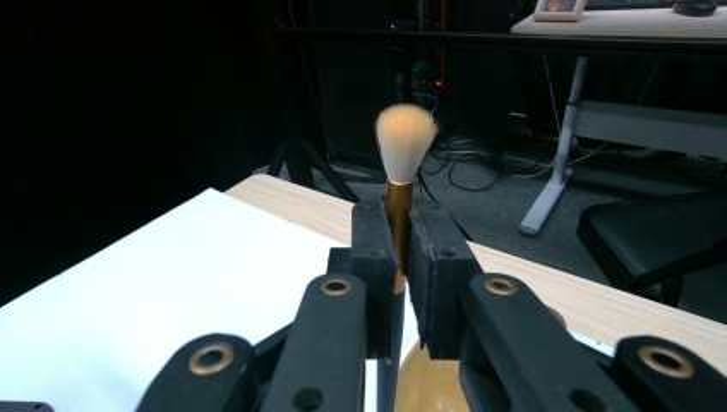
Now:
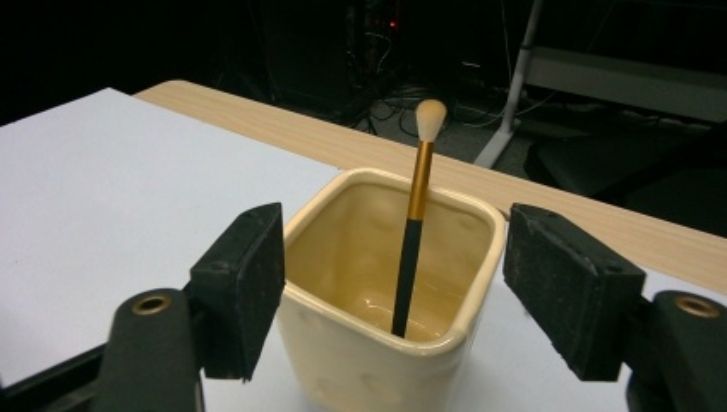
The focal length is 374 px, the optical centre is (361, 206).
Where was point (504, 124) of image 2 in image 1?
[556, 175]
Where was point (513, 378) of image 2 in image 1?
out of view
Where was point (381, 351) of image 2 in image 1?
out of view
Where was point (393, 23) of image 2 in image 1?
[439, 82]
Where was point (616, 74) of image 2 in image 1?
[672, 125]
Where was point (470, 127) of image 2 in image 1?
[521, 179]
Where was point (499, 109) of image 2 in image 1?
[549, 158]
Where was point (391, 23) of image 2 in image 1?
[437, 82]
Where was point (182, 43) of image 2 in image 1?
[251, 117]
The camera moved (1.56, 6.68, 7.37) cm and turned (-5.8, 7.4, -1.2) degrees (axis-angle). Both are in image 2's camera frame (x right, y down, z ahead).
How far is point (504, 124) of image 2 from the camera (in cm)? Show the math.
In image 1: (556, 175)
Lens distortion: small
With the camera's turn undone = (556, 175) rotated by (5.8, -7.4, 1.2) degrees = (501, 143)
Disparity in y = 143 - 124 = 19 px
Pixels from centre = 143 - 206 = -63 px
Depth = (focal length · move down - pixels from centre · move ahead) / disparity = (374 · 6.68 - (-63) · 7.37) / 19 = (2498.32 - (-464.31)) / 19 = 2962.63 / 19 = 155.9 cm
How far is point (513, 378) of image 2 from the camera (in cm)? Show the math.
In image 1: out of view, so can't triangulate
Depth ≈ 21.2 cm
